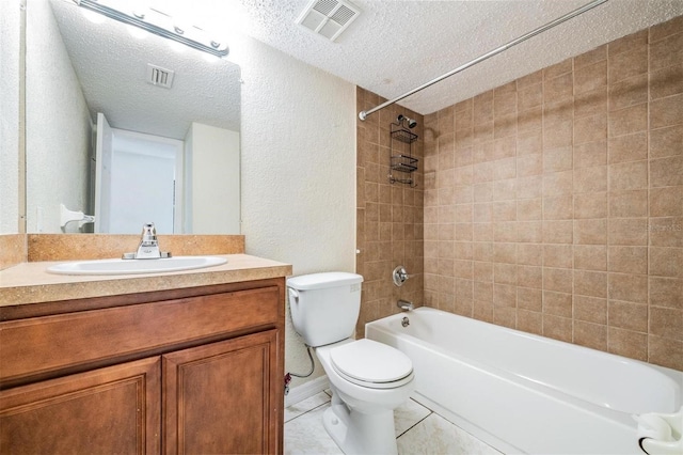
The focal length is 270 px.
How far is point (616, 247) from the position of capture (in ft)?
4.98

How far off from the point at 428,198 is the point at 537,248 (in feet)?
3.00

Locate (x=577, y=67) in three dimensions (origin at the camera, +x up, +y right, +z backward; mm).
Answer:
(980, 1452, -1644)

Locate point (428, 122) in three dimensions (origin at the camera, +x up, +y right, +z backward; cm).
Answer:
(96, 79, -244)

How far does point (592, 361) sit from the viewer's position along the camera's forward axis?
60.6 inches

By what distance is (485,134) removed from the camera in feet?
6.79

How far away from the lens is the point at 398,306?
2193 mm

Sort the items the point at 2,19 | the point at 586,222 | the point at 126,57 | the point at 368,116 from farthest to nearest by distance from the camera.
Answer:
the point at 368,116
the point at 586,222
the point at 126,57
the point at 2,19

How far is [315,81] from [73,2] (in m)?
1.14

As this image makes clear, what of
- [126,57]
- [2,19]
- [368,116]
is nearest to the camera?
[2,19]

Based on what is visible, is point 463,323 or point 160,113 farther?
point 463,323

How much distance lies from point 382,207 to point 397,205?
176 mm

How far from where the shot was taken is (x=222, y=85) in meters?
1.44

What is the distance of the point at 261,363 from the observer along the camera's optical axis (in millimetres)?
929

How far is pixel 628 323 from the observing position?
147 cm

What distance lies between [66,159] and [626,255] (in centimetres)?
274

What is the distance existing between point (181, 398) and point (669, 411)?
200 cm

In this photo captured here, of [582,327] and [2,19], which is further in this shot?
[582,327]

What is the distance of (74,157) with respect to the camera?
1.08m

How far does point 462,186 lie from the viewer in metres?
2.21

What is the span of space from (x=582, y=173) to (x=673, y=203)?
408 millimetres

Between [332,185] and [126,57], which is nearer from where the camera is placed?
[126,57]

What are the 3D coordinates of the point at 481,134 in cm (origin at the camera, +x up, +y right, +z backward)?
(73, 110, -209)
